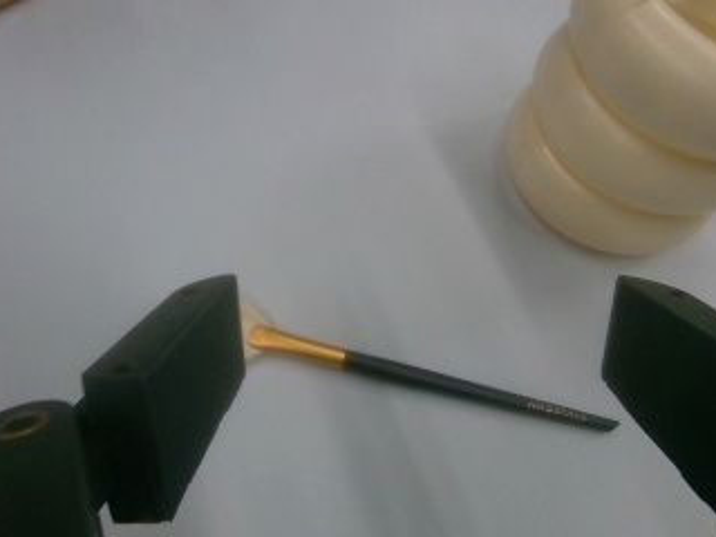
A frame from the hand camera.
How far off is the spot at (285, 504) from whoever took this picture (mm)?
161mm.
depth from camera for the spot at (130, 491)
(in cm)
The depth is 6.9cm.
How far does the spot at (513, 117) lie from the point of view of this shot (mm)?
Looks like 225mm.
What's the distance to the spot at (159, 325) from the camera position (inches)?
Close to 3.1in.
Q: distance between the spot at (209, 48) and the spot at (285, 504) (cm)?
Around 21.6cm, point to point.
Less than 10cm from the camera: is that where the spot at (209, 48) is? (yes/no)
no
